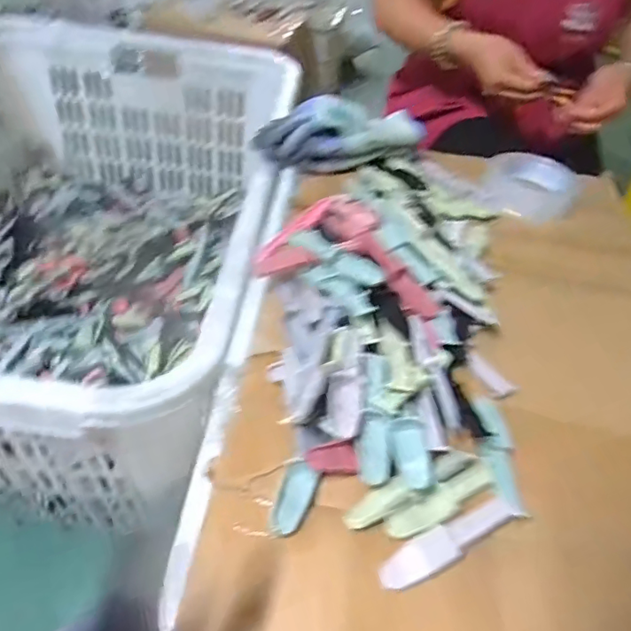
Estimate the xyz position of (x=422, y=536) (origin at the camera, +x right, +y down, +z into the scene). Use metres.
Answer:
(0.069, 0.143, 0.343)

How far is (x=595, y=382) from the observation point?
517 mm

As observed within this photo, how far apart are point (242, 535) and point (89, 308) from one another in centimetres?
73.0

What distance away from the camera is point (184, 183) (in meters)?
1.190

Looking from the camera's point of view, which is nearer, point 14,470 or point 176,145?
point 14,470

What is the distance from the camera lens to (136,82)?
3.478 ft

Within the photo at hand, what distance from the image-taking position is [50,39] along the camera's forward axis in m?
0.996

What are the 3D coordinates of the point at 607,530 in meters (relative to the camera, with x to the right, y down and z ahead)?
(0.205, 0.151, 0.374)

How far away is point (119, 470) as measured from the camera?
0.578 metres

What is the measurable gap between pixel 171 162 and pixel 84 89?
21.3 cm

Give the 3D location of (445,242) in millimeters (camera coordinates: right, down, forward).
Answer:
(136, -77, 559)

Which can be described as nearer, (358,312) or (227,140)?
(358,312)

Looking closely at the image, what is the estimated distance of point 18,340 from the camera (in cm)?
83.8

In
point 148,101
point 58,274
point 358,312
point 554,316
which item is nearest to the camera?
point 358,312

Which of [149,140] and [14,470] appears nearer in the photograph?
[14,470]

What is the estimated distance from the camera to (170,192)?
120.3 centimetres

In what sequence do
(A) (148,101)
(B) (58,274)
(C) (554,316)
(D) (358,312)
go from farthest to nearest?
(A) (148,101)
(B) (58,274)
(C) (554,316)
(D) (358,312)

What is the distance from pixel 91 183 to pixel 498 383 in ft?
3.367

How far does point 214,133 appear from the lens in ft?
3.666

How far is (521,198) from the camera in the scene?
2.254 ft

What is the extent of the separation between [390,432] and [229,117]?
2.915 ft

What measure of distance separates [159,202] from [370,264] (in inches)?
30.73

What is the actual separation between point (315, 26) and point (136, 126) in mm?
802
